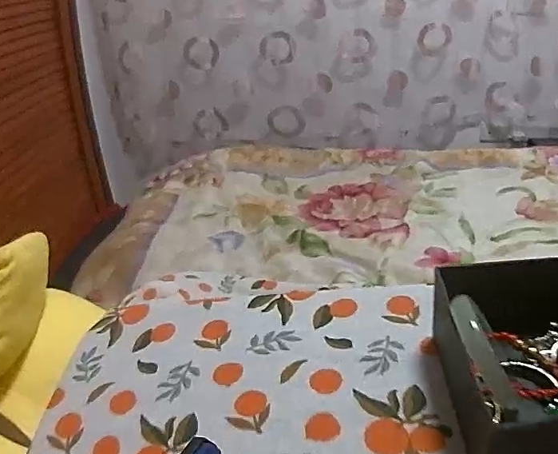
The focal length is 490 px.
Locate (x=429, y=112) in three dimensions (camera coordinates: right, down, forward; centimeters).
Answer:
(62.8, -50.9, 202.4)

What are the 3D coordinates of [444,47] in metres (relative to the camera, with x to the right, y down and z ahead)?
(0.643, -0.773, 1.891)

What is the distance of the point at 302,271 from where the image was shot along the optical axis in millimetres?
917

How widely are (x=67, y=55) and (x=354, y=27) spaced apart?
48.02 inches

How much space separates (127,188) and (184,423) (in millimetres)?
2154

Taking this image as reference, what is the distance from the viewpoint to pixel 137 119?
2.174 m

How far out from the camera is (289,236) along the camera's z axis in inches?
41.42

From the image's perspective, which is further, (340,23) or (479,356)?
(340,23)

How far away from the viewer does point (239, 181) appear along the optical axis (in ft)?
4.224

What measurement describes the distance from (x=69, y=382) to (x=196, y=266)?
60.5 cm

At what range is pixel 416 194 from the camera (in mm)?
1153

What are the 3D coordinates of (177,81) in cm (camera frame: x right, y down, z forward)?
(-47.1, -63.8, 208.0)

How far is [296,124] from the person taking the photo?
83.50 inches

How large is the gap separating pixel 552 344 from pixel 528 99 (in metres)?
1.976

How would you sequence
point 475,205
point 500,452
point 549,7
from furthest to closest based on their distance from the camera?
point 549,7
point 475,205
point 500,452

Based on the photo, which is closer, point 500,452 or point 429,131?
point 500,452

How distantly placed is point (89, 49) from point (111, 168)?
1.821ft

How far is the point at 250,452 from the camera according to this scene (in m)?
0.254

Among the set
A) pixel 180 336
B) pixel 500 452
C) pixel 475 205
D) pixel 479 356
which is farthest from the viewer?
pixel 475 205

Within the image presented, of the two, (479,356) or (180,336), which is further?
(180,336)

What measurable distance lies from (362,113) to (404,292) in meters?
1.808

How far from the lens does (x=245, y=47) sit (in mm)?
1990

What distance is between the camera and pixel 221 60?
202.6 centimetres
